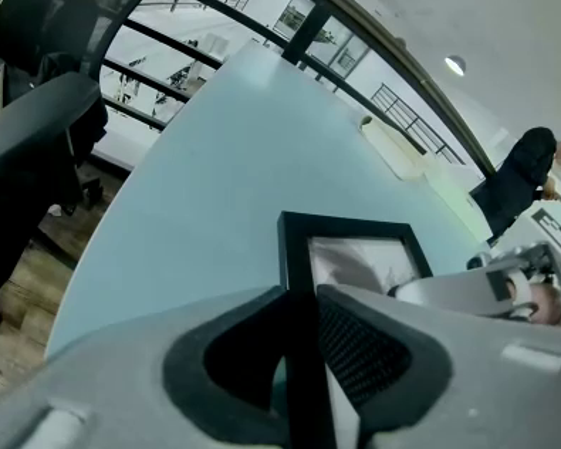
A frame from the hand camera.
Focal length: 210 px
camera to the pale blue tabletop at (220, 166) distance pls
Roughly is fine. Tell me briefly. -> Close to 15 cm.
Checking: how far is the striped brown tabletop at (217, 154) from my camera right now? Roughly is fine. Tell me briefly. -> I can't tell, because I don't see any striped brown tabletop.
